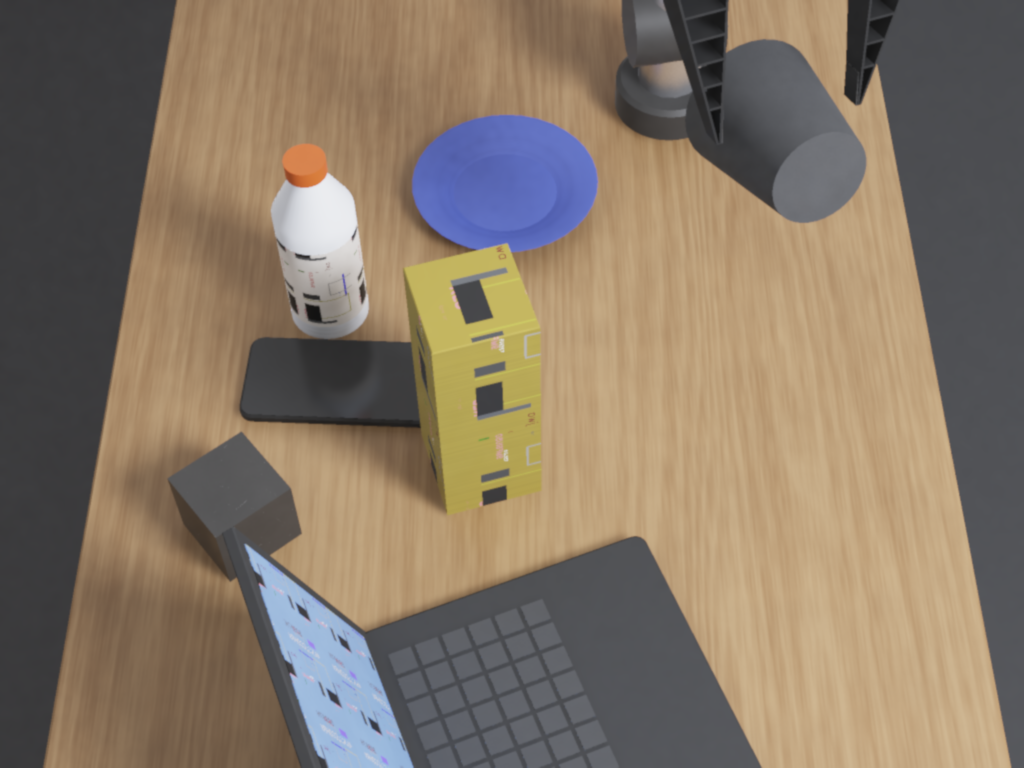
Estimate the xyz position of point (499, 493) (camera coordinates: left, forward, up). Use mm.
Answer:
(9, 1158, -78)

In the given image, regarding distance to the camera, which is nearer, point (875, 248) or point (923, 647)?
point (923, 647)

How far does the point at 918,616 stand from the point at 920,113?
1.434 metres

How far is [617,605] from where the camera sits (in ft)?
3.625

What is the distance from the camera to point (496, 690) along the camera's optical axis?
3.507ft

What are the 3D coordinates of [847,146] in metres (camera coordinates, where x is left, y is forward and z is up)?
(-0.201, 0.977, 0.143)

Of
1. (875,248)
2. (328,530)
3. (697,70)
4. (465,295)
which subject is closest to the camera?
(697,70)

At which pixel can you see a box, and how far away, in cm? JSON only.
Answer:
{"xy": [476, 376], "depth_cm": 103.7}

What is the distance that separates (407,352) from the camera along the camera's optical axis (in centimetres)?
123.7

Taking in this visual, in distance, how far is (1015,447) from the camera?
2049mm

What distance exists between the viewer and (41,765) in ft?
5.992

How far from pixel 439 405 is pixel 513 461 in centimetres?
10.1

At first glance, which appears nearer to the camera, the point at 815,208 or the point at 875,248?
the point at 815,208

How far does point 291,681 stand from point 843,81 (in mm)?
785

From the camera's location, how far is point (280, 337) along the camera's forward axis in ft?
4.129

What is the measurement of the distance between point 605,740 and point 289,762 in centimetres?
20.5

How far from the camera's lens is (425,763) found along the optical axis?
1041 millimetres

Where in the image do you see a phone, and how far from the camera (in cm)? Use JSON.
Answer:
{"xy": [330, 382], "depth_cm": 122.2}

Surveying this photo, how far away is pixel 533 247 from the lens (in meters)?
1.285
